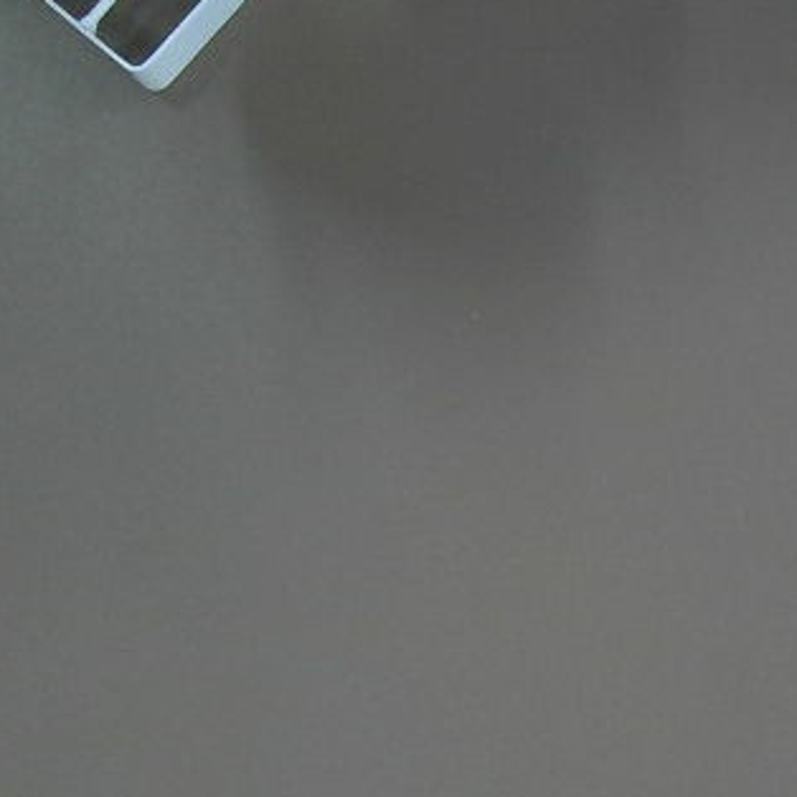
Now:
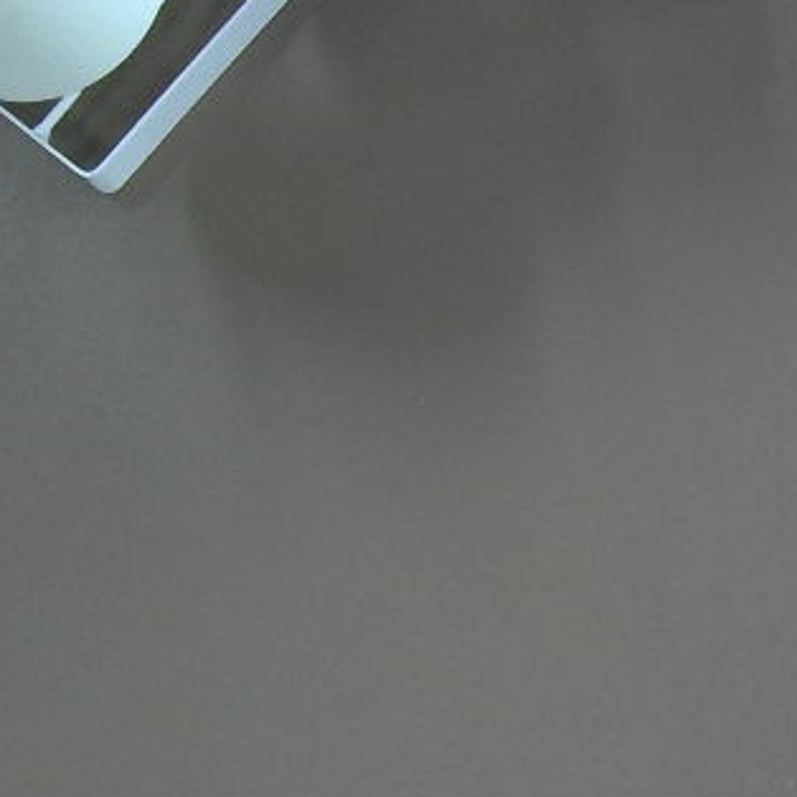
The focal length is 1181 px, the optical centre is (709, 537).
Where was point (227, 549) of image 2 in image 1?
[272, 464]
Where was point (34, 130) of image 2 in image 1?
[80, 22]
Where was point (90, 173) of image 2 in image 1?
[136, 69]
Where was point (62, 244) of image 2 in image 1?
[106, 145]
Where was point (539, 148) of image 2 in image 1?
[602, 55]
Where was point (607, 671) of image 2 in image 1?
[661, 599]
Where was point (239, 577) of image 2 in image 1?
[285, 493]
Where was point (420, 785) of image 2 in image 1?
[466, 711]
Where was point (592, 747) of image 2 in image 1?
[644, 677]
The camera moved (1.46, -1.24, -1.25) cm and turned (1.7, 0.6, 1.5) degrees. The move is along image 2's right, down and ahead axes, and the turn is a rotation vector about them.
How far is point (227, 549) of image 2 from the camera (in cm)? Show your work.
In image 1: (272, 464)
Lens distortion: small
With the camera's turn undone = (272, 464) rotated by (-1.7, -0.6, -1.5) degrees = (257, 511)
Parallax in y = 511 - 549 = -38 px
Pixels from centre = 511 - 537 = -26 px
Depth = (focal length * move down - pixels from centre * move ahead) / parallax = (1181 * (-1.24) - (-26) * (-1.25)) / (-38) = (-1464.44 - 32.5) / (-38) = -1496.94 / (-38) = 39.4 cm
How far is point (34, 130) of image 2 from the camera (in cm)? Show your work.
In image 1: (80, 22)
Lens distortion: small
With the camera's turn undone = (80, 22) rotated by (-1.7, -0.6, -1.5) degrees = (59, 77)
Parallax in y = 77 - 130 = -53 px
Pixels from centre = 77 - 537 = -460 px
Depth = (focal length * move down - pixels from centre * move ahead) / parallax = (1181 * (-1.24) - (-460) * (-1.25)) / (-53) = (-1464.44 - 575) / (-53) = -2039.44 / (-53) = 38.5 cm
